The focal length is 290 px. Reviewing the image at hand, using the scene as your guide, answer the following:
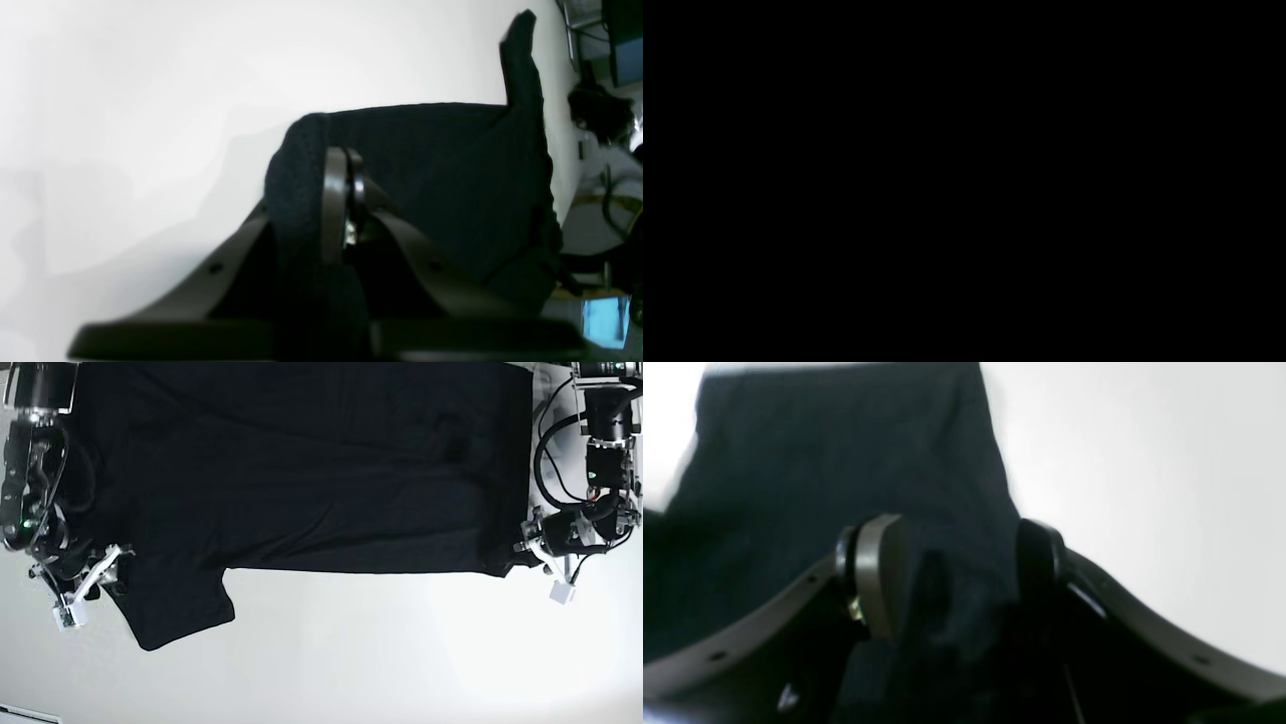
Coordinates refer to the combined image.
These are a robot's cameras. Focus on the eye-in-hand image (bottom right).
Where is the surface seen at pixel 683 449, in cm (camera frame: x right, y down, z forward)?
(-17.8, -5.9, 18.0)

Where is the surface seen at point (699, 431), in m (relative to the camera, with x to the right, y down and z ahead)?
(-0.171, -0.071, 0.184)

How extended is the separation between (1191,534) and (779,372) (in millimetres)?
305

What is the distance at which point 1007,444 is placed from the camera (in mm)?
208

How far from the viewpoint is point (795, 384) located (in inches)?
7.93

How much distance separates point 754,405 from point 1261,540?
36.0cm

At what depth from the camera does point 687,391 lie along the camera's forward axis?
0.618ft

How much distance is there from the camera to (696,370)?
0.19 metres

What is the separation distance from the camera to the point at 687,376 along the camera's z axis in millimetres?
190

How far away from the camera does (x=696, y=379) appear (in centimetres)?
19.1

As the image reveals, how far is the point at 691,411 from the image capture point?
186 millimetres

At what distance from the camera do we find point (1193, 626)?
0.626 ft
